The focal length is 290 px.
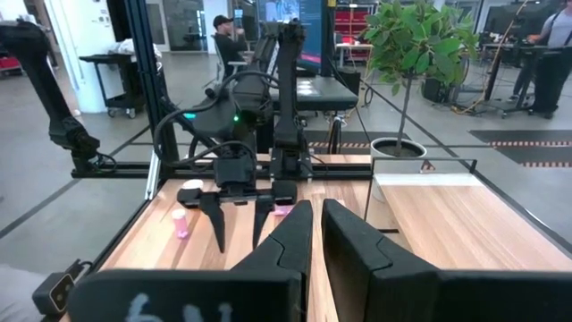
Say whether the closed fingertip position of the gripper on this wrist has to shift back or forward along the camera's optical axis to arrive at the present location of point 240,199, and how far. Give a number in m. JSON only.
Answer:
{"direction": "forward", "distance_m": 0.349}

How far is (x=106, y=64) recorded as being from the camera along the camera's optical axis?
350.9 centimetres

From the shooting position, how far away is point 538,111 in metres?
4.125

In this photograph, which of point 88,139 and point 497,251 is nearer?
point 497,251

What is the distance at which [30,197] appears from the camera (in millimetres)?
2135

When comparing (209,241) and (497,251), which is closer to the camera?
(497,251)

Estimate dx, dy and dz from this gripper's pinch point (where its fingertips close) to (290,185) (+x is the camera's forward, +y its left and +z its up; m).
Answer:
(0.348, 0.010, -0.019)

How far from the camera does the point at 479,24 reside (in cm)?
394.4

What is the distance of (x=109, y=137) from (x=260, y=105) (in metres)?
3.318

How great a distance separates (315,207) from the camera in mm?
722

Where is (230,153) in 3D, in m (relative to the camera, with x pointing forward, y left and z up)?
(0.446, 0.092, 0.013)

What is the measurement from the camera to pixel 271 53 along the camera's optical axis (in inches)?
22.68

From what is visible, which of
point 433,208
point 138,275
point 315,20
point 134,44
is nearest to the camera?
point 138,275

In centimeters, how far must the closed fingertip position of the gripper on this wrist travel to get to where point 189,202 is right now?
37.7

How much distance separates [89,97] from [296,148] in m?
3.964

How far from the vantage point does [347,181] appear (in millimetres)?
837

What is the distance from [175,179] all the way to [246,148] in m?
0.477

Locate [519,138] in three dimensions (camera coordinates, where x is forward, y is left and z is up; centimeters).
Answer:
(337.8, -271.5, 28.1)

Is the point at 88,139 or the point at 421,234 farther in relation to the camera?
the point at 88,139

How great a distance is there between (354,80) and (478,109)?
96.93 inches

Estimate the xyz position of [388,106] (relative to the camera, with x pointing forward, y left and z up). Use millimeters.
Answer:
(4386, -1497, 837)

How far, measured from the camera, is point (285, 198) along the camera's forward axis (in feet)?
1.468

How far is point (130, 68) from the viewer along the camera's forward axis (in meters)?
3.474

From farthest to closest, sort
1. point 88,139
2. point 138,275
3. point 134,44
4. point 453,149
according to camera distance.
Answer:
point 453,149 > point 88,139 > point 134,44 > point 138,275

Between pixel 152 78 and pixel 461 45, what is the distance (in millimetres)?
683

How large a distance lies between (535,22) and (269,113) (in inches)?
183.70

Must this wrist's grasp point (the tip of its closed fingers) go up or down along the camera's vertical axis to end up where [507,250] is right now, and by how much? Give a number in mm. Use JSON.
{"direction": "down", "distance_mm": 99}
